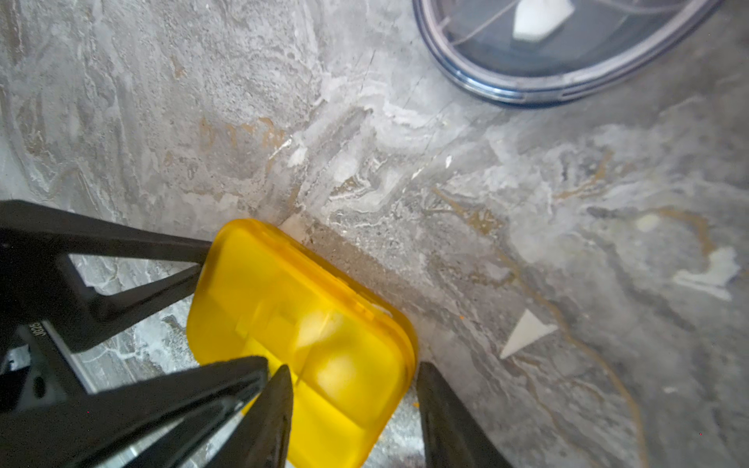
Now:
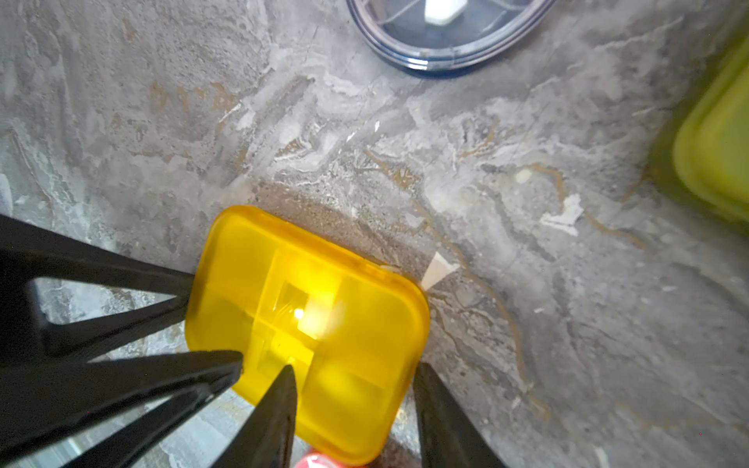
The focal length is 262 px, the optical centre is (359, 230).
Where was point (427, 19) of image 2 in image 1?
[517, 35]
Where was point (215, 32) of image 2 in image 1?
[262, 64]
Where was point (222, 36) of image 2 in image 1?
[270, 68]
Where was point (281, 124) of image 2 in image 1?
[335, 160]
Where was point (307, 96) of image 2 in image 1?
[364, 129]
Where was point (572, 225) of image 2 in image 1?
[723, 286]
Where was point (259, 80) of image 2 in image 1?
[310, 113]
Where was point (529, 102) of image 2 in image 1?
[657, 129]
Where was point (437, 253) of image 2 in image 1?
[527, 310]
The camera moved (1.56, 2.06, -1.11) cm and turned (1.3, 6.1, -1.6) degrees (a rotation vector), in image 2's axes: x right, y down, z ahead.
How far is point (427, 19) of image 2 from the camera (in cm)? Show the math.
Same point in image 1: (517, 35)
Lens distortion: small, but non-square pixels can throw off triangulation
Estimated depth ≈ 9.7 cm
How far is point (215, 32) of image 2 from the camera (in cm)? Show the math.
Same point in image 1: (262, 64)
Lens distortion: small, but non-square pixels can throw off triangulation
Estimated depth ≈ 13.1 cm
